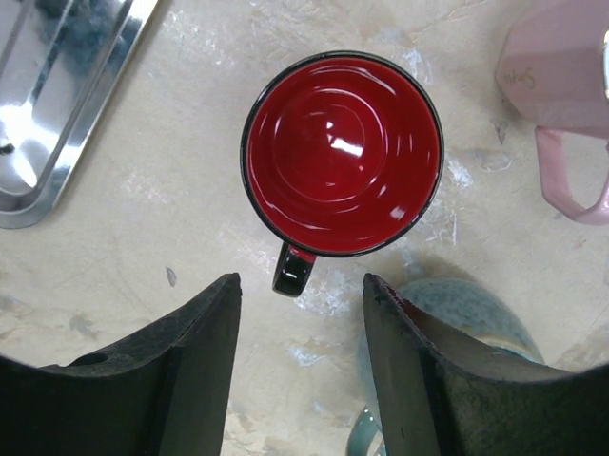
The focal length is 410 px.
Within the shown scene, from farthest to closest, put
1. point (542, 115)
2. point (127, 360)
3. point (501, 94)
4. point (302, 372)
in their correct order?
point (302, 372)
point (501, 94)
point (542, 115)
point (127, 360)

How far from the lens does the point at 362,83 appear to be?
0.612 feet

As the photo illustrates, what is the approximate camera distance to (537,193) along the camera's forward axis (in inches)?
10.64

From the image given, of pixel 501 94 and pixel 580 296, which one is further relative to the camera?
pixel 580 296

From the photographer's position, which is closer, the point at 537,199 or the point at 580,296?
the point at 537,199

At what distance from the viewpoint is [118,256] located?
27.9 cm

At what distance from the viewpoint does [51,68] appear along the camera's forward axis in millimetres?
244

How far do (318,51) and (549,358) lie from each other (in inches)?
10.83

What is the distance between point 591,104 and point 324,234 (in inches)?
4.73

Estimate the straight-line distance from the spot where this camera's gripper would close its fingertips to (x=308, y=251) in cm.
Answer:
4.4

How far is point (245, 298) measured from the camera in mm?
289

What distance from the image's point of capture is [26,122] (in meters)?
0.252

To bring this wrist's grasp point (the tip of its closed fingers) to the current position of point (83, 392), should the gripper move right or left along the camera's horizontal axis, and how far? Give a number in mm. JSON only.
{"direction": "left", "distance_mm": 22}

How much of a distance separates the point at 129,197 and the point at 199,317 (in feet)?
0.641

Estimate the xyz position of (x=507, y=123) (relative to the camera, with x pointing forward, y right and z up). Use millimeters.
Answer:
(257, 127, 66)

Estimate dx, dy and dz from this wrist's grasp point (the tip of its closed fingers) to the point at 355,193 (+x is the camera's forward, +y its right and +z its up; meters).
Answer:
(0.073, 0.029, 0.047)

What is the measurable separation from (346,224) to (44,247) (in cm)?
21.0

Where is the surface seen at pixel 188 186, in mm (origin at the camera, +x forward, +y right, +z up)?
(267, -75, 27)

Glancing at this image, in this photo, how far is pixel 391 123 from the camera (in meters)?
0.199

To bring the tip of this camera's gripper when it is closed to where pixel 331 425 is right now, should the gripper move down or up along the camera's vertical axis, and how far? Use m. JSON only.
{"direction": "down", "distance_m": 0.127}

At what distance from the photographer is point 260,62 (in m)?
0.246

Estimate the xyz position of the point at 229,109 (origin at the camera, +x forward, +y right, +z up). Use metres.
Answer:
(0.253, -0.046, 0.072)

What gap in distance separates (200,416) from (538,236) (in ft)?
0.868

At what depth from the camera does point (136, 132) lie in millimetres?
256

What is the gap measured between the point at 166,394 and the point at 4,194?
26.5 centimetres

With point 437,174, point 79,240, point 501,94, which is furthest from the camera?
point 79,240
